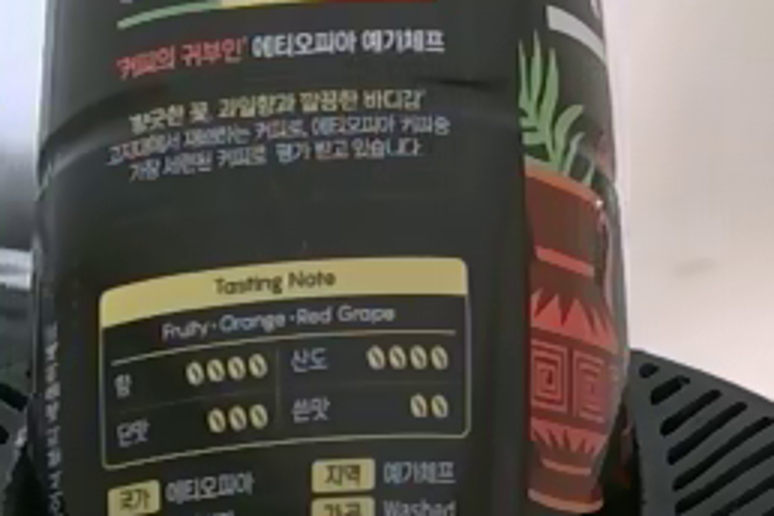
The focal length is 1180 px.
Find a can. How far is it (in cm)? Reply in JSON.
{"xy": [328, 424], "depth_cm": 9.5}
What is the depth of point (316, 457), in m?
0.095
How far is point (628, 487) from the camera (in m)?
0.104
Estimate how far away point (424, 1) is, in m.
0.102
